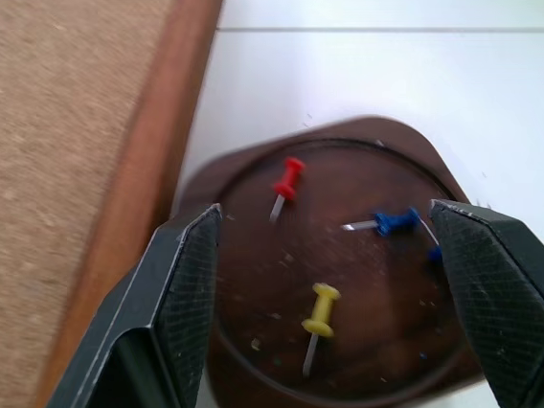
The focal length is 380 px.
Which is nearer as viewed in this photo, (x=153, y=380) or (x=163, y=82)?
(x=153, y=380)

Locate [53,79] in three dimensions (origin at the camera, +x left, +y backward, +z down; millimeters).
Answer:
(94, -161, -54)

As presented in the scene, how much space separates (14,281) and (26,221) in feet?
0.068

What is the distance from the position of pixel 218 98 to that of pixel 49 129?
68 millimetres

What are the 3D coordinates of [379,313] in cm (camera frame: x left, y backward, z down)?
(-3.2, -11.1, 3.2)

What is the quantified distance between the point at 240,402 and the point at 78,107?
0.413ft

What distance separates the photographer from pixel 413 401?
10.0 cm

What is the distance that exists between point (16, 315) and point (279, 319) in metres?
0.076

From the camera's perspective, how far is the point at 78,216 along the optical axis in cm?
12.5

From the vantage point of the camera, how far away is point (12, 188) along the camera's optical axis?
0.132m

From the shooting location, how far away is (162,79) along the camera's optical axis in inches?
6.11

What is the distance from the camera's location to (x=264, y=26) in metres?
0.190

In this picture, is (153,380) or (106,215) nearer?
(153,380)

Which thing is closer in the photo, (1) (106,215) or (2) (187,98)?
(1) (106,215)

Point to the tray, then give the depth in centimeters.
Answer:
[261,257], 12.0 centimeters

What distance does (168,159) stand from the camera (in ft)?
0.441

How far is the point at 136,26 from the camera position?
0.579 feet

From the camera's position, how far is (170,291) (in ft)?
0.214
